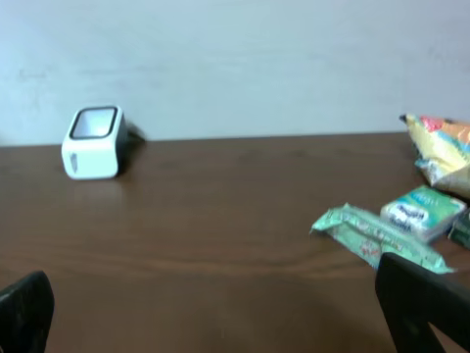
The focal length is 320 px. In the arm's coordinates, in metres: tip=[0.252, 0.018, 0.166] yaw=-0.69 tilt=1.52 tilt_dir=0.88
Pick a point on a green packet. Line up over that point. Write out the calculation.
Green packet: at (371, 238)
Where the gripper would land: below the image
Gap right in the image ≈ 0.150 m
Gap up in the image ≈ 0.170 m
Image right, in the arm's axes = (cos(yaw), sin(yaw)) = (cos(-0.69), sin(-0.69)) = (0.771, -0.637)
Image up, in the arm's axes = (-sin(yaw), cos(yaw)) = (0.637, 0.771)
Move = gap right × image right + gap up × image up = 0.150 × (0.771, -0.637) + 0.170 × (0.637, 0.771) = (0.224, 0.036) m
Goal = tip + move = (0.252, 0.018) + (0.224, 0.036) = (0.476, 0.054) m
Length of the move = √(0.224² + 0.036²) = 0.227 m
Lined up before the move (within 0.02 m)? 0.227 ≥ 0.02, so no
